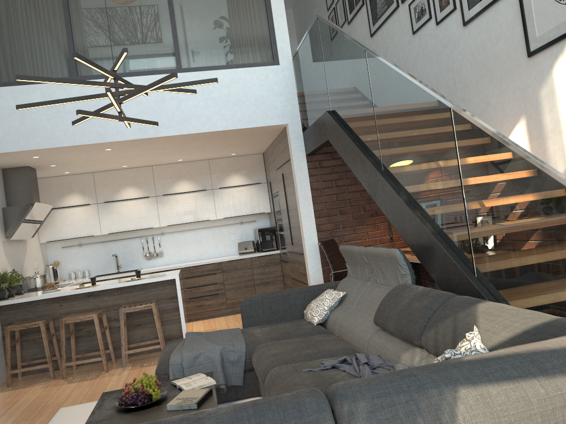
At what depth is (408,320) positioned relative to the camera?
265 centimetres

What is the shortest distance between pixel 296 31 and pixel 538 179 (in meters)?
8.74

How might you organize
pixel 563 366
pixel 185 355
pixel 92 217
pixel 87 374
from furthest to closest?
pixel 92 217 > pixel 87 374 > pixel 185 355 > pixel 563 366

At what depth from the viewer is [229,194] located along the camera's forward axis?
7660 millimetres

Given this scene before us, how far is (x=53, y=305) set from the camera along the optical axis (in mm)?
5398

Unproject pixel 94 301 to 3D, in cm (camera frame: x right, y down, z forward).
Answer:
(-210, 100, 548)

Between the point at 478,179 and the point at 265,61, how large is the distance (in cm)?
384

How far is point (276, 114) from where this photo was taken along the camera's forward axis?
572 centimetres

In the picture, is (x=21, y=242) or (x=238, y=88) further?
(x=21, y=242)

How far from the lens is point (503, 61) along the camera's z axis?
3945mm

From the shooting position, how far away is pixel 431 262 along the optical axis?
9.97 ft

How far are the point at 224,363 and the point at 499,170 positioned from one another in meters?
2.27

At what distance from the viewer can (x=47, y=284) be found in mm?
5503

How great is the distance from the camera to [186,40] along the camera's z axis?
18.4ft

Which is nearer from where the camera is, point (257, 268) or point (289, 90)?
point (289, 90)

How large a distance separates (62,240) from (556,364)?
730 centimetres

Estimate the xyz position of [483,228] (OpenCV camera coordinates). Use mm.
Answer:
(1032, 87, 2525)

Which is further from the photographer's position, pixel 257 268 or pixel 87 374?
pixel 257 268

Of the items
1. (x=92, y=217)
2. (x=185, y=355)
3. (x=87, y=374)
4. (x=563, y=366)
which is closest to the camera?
(x=563, y=366)

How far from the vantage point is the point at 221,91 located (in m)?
5.62

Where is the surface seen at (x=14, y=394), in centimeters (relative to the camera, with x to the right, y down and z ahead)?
(-254, 173, 463)

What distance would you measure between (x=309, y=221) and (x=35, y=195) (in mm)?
3499

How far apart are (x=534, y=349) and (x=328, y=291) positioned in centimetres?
268
